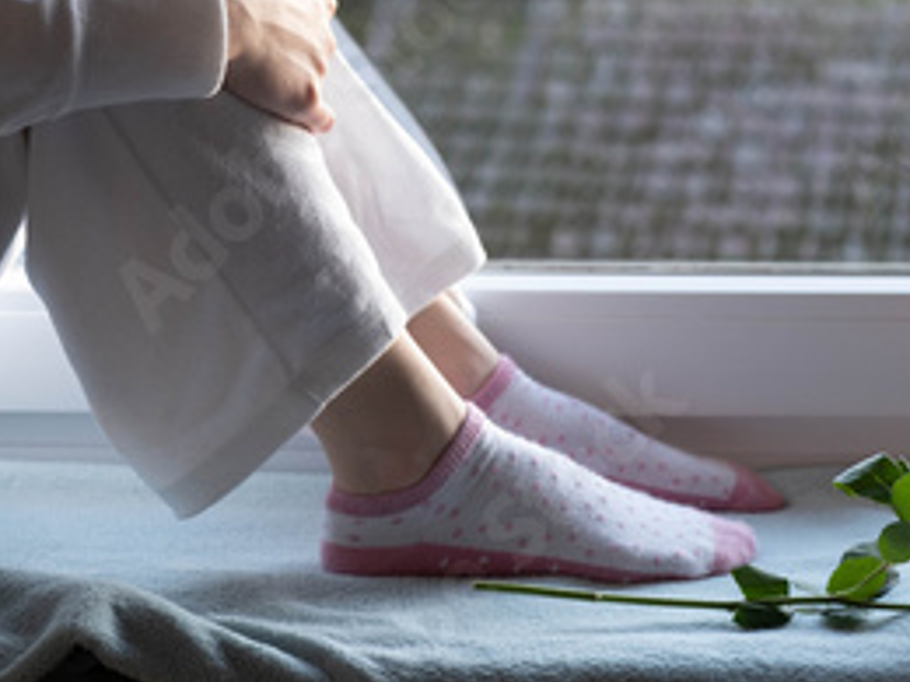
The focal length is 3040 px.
The overall length of the pink and white sock located at (523, 522) works out to 0.22 meters.
